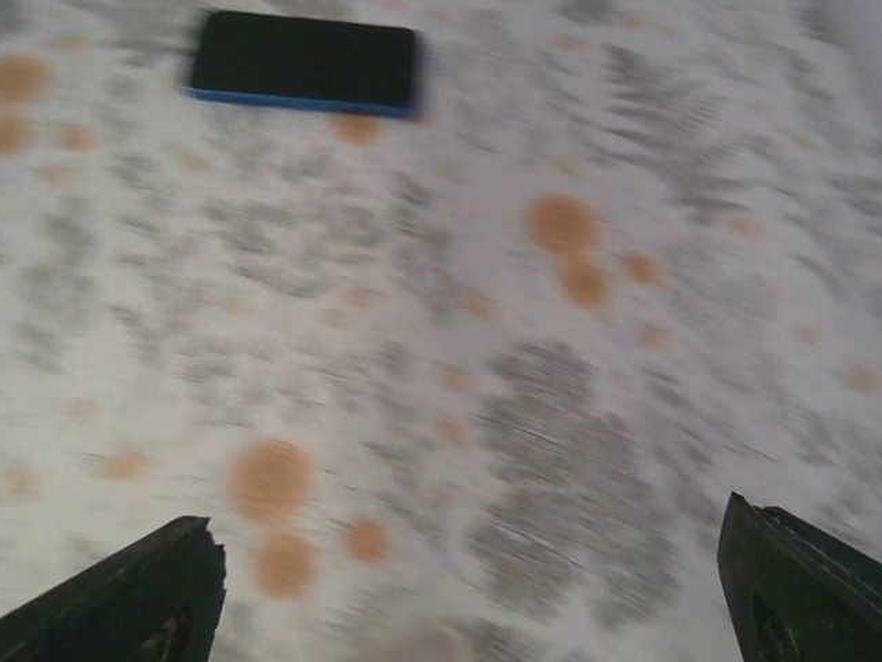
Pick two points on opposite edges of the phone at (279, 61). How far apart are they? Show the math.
True size ≈ 13.9 cm
Opposite edges: (196, 53), (417, 75)
Size in pixels = sqrt((417 - 196)^2 + (75 - 53)^2) = 222 px
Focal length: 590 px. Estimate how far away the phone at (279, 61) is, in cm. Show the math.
Distance from the camera = focal length * true size / size in pixels = 590 * 13.9 / 222 = 36.9 cm
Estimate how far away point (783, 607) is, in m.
0.083
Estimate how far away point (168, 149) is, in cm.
34.8
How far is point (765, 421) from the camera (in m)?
0.334
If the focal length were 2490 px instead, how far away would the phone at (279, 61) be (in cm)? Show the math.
Distance from the camera = focal length * true size / size in pixels = 2490 * 13.9 / 222 = 155.9 cm
